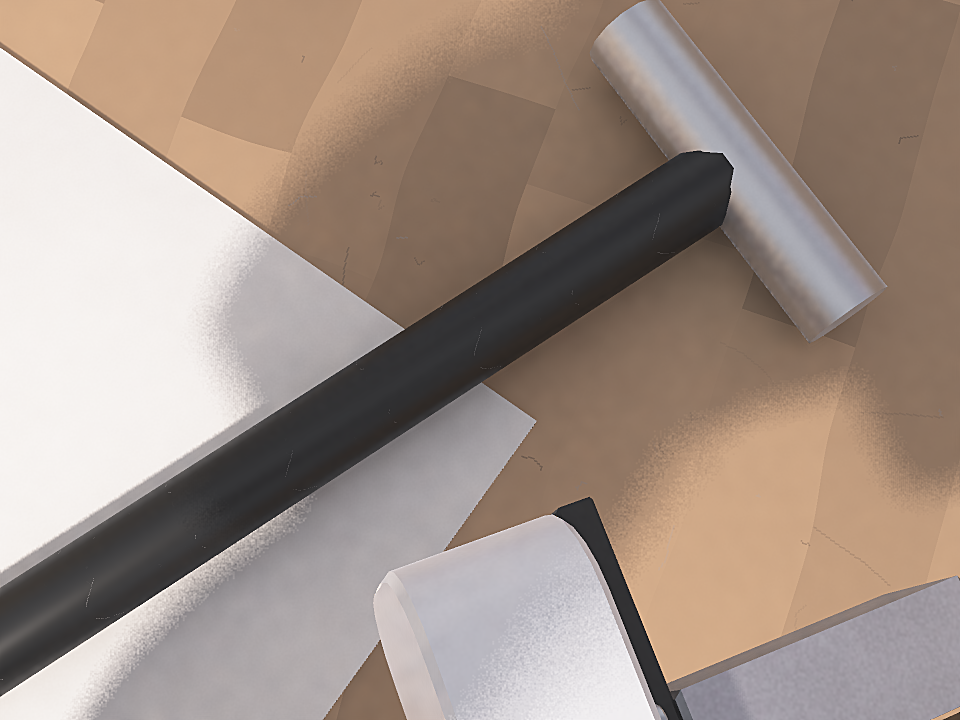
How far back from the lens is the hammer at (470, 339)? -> 13.1 inches
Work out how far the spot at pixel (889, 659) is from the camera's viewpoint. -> 7.0 inches
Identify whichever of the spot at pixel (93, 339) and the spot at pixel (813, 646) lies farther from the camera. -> the spot at pixel (93, 339)
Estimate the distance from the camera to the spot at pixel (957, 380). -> 14.2 inches
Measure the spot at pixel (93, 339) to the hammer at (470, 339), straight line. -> 4.5 inches
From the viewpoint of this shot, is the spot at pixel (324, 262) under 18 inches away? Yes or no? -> yes
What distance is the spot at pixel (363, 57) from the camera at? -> 15.2 inches
